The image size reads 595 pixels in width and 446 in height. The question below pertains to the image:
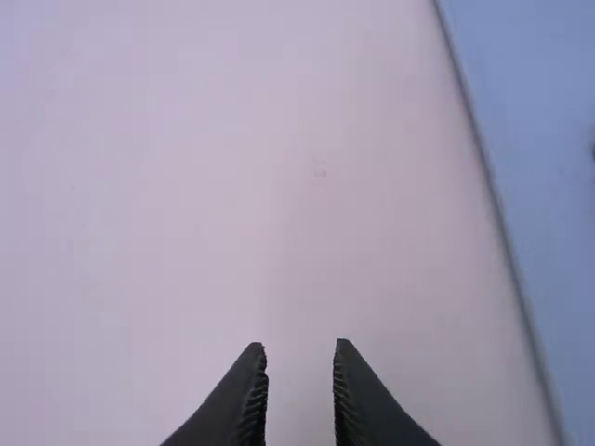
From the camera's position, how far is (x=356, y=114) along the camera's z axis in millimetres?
239

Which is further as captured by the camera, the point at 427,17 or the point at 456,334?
the point at 427,17

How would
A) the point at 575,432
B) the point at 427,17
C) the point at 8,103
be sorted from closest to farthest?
the point at 575,432 < the point at 8,103 < the point at 427,17

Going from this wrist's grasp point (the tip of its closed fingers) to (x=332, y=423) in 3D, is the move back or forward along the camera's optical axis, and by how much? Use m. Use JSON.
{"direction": "forward", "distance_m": 0.067}

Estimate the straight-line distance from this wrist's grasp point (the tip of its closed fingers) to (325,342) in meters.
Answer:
0.085

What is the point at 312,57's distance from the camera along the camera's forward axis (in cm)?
26.3

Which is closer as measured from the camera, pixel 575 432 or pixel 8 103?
pixel 575 432

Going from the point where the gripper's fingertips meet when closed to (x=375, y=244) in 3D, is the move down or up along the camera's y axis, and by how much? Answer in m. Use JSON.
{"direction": "up", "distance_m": 0.025}

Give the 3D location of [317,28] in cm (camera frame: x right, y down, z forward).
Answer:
(1.4, -15.3, 27.8)

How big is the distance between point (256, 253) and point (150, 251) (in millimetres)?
59

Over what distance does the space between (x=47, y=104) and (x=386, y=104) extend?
9.10 inches

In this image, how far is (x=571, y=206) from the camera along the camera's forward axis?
0.204 meters

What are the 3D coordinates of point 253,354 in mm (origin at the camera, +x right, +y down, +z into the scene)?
(-10, 29, 83)

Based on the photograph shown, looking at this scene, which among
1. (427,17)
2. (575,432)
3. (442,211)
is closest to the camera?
(575,432)

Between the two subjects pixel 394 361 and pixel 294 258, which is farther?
pixel 294 258

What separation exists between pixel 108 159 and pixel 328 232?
14.6cm

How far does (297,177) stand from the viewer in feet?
0.716

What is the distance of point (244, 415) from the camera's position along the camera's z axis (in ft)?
0.226

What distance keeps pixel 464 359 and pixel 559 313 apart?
55 millimetres

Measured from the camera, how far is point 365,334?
6.99 inches

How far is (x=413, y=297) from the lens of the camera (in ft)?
0.607

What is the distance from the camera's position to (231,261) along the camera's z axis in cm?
19.6

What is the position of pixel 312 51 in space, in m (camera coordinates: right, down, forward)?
(0.010, -0.129, 0.266)

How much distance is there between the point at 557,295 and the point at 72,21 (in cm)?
38.3

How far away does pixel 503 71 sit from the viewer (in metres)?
0.251

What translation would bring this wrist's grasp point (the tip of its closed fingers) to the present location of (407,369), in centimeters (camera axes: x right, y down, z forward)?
(5.1, 3.2, 7.6)

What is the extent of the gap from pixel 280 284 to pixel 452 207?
0.107 meters
